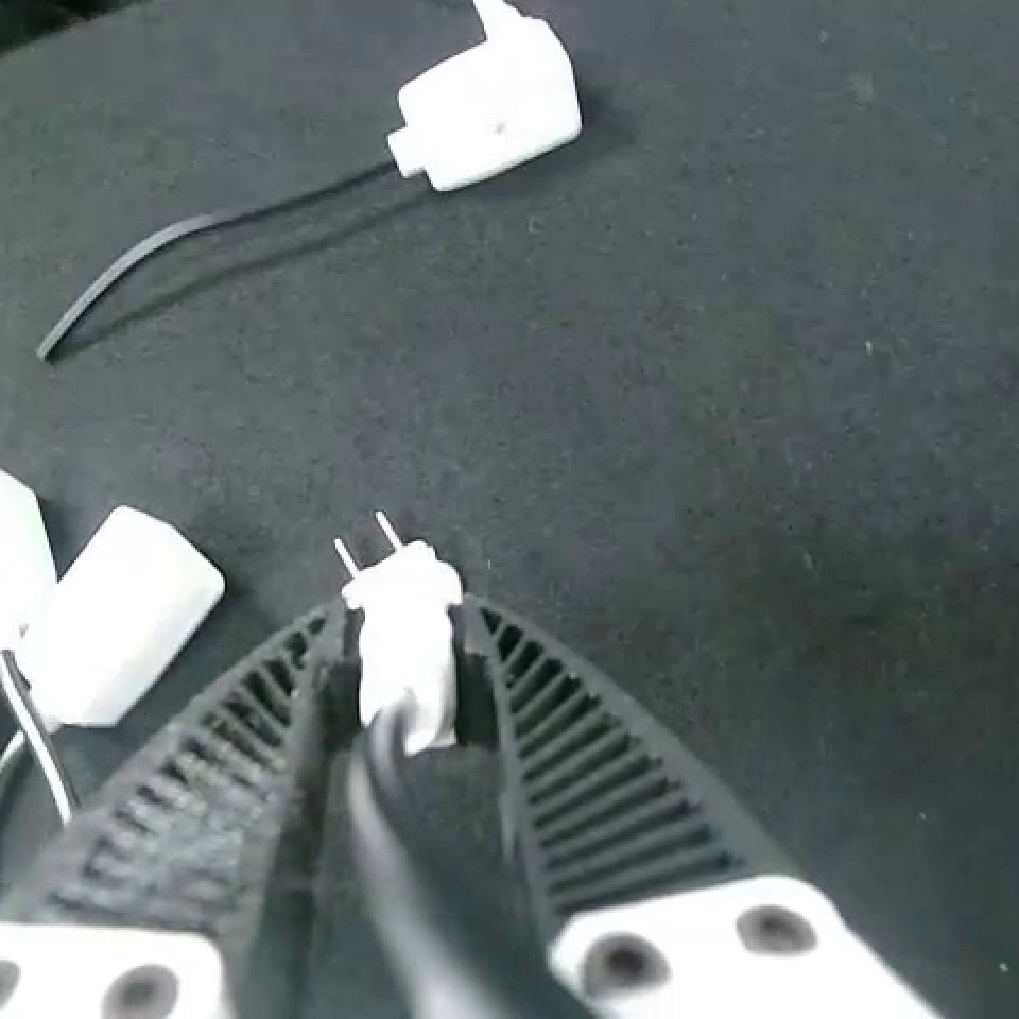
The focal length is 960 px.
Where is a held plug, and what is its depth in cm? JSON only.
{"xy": [402, 648], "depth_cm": 12.3}
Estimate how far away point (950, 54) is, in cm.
26.1
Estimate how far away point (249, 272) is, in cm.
29.8
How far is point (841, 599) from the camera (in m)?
0.208
